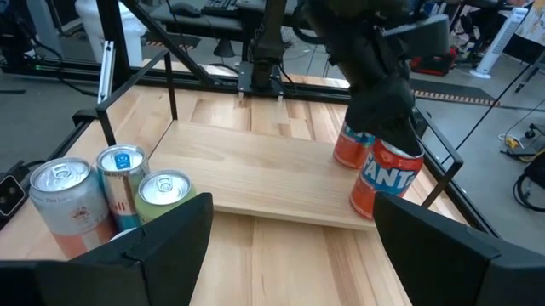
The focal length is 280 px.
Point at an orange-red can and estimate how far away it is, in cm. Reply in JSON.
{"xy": [354, 143], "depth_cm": 45.2}
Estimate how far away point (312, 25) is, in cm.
30.2
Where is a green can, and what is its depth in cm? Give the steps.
Pixel: (165, 188)
Edges: (136, 204), (188, 178)
Span in pixels = √((188 − 136)² + (204 − 178)²) = 58 px
Physical span ≈ 6.0 cm
Distance from the camera = focal length × physical span ÷ span in pixels = 280 × 6.0 ÷ 58 = 29.0 cm
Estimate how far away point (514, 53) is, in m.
3.819
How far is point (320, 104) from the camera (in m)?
0.765
